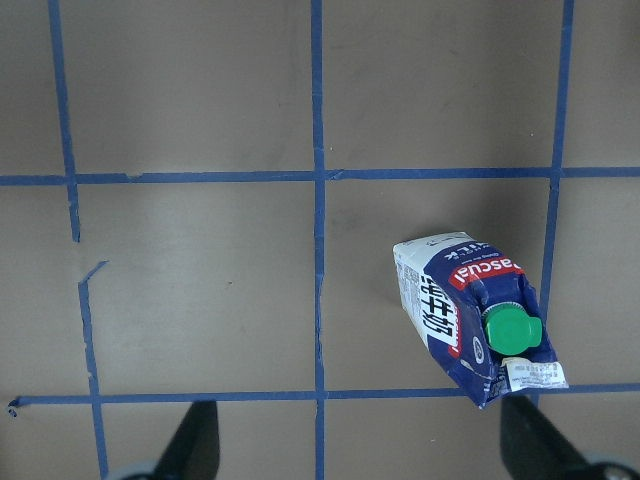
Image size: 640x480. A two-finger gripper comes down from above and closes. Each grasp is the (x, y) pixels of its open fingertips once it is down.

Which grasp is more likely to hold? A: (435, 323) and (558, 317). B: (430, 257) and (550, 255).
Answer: A

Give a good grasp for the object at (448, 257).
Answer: [[440, 377], [560, 338]]

